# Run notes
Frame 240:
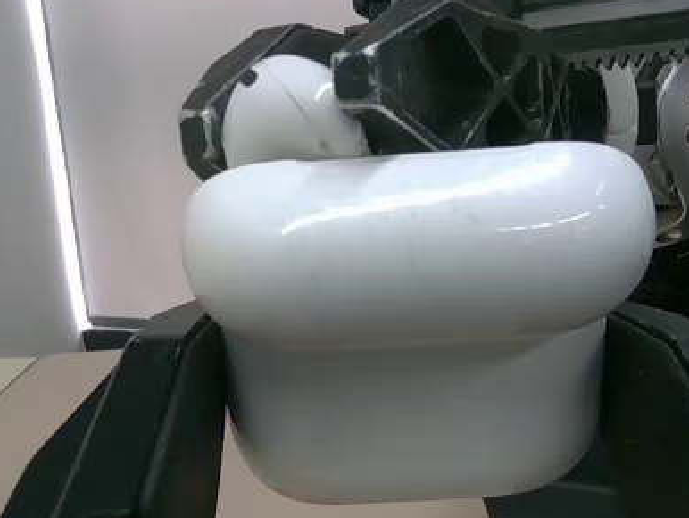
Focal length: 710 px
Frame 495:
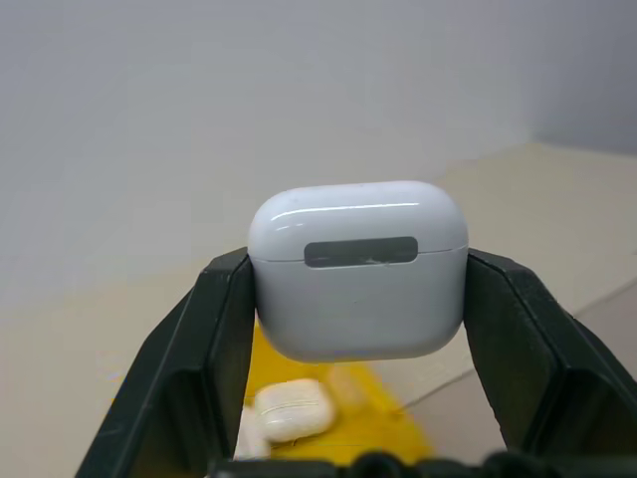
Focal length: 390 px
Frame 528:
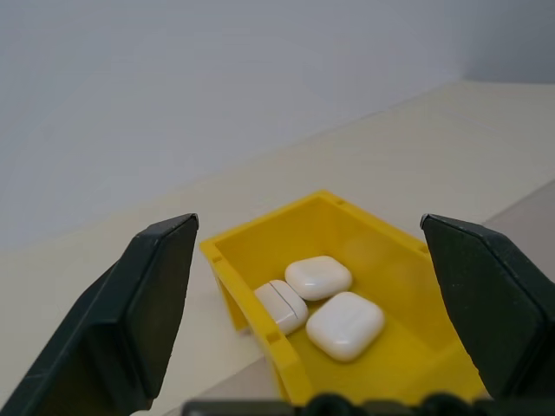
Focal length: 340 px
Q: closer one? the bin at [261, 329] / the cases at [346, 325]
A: bin
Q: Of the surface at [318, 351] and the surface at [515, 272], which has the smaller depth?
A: surface at [515, 272]
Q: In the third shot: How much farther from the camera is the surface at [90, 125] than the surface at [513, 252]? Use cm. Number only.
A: 38.4
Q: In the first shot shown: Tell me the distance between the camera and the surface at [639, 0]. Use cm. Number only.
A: 11.8
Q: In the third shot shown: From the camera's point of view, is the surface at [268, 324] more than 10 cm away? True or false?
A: true
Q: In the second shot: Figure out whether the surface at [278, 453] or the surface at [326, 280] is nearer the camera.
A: surface at [326, 280]
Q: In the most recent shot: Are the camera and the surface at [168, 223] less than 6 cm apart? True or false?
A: false
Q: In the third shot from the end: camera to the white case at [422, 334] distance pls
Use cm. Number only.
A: 7.5
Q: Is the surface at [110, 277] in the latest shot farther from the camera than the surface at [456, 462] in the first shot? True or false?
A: false
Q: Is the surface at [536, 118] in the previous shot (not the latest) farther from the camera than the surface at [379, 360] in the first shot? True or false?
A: true
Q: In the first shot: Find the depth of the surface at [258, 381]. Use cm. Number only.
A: 8.7
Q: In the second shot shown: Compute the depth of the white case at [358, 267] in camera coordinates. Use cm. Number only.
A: 8.7
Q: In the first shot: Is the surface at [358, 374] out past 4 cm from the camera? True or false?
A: true
